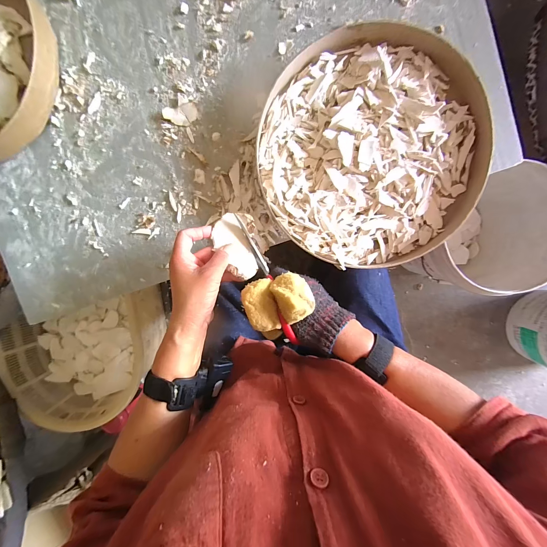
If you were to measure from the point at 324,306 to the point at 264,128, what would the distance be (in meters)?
0.259

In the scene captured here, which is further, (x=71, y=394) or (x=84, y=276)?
(x=71, y=394)

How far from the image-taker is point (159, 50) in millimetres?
376

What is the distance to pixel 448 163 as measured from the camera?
34.8 cm

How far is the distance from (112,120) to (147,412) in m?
0.415

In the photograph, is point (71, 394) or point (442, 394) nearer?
point (442, 394)

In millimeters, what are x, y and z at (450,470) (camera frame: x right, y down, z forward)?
(113, 125, 163)

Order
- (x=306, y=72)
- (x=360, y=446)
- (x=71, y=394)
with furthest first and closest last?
(x=71, y=394)
(x=306, y=72)
(x=360, y=446)

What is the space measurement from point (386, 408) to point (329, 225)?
232 mm

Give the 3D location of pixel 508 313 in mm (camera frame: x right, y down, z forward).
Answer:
(770, 130, 837)

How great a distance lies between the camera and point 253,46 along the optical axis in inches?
14.54

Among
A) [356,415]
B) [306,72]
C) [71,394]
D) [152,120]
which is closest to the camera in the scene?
[356,415]

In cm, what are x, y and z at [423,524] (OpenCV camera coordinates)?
(8.2, 13.7, 14.0)

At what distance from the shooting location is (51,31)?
0.367m

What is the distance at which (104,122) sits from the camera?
39.1 centimetres

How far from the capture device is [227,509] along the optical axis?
16.5 centimetres

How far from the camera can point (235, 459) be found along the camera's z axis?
0.620 ft

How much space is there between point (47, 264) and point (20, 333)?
613 millimetres

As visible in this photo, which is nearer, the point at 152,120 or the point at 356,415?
the point at 356,415

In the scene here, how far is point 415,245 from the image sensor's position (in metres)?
0.380

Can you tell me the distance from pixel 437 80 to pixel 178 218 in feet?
1.352

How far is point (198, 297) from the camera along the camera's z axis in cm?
28.6

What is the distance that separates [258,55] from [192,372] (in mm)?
444
